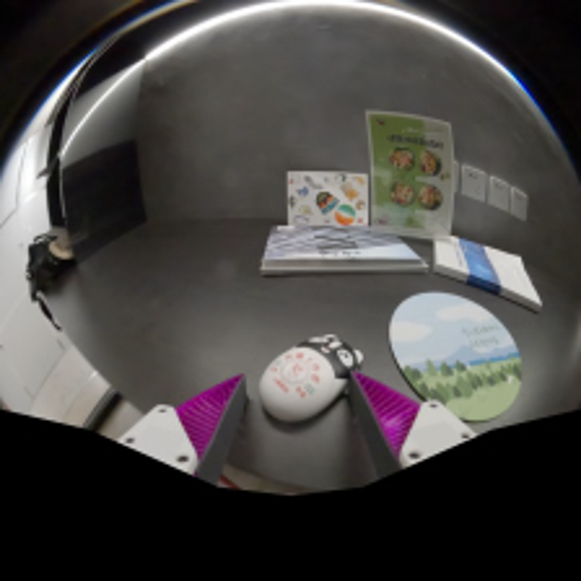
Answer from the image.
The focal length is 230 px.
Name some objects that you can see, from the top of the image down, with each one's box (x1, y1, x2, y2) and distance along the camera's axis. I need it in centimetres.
green food picture card: [366, 112, 454, 239]; 39.5 cm
white book: [259, 226, 428, 275]; 42.7 cm
white computer mouse: [259, 335, 363, 423]; 15.8 cm

